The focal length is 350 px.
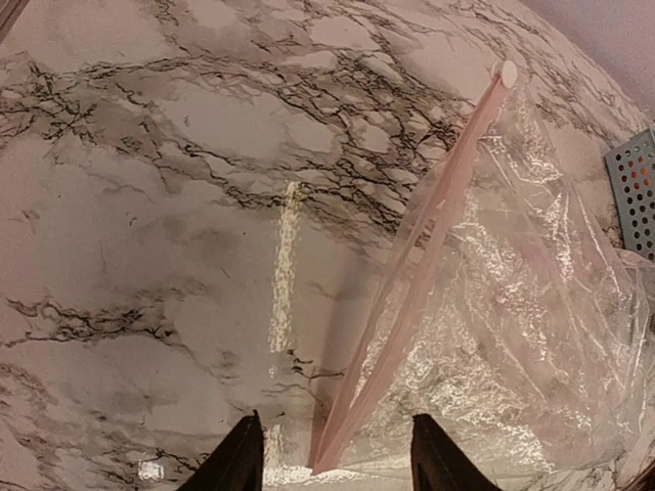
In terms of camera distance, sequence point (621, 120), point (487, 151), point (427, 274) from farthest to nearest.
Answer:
point (621, 120)
point (487, 151)
point (427, 274)

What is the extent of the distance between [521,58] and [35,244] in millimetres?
482

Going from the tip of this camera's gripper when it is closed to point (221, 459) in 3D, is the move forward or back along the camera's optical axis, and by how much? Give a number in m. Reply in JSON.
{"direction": "back", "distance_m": 0.025}

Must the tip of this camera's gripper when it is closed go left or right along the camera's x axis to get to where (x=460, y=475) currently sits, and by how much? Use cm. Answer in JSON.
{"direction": "right", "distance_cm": 2.6}

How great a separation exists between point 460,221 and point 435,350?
92 millimetres

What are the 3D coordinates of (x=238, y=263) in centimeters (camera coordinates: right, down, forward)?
(-5.1, 0.6, 17.9)

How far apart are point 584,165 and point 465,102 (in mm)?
197

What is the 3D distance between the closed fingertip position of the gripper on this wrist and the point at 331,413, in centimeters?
9.6

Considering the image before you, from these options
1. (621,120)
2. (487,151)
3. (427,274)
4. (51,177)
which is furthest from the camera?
(621,120)

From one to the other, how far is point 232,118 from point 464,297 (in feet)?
0.623

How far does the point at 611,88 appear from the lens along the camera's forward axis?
445mm

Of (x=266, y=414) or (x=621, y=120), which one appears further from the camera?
(x=621, y=120)

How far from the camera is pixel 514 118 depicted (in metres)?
0.288

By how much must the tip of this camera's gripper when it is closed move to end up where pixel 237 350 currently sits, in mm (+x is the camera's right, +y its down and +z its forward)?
(-51, -2, 78)

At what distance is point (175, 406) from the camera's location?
0.505 ft

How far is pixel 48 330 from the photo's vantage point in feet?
0.448

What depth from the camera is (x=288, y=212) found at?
194 mm

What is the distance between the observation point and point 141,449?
0.467 ft

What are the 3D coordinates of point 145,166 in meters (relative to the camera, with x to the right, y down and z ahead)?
(-0.105, -0.048, 0.170)

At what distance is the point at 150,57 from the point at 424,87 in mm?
205

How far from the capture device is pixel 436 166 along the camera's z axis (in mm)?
238

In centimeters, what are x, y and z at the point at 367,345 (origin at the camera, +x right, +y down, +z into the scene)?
(2.0, 5.4, 19.6)

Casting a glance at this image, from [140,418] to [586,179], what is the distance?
0.466 m

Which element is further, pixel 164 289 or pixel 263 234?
pixel 263 234

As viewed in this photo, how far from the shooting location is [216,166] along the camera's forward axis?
0.184 meters

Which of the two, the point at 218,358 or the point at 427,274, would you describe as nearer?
the point at 218,358

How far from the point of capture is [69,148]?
0.154m
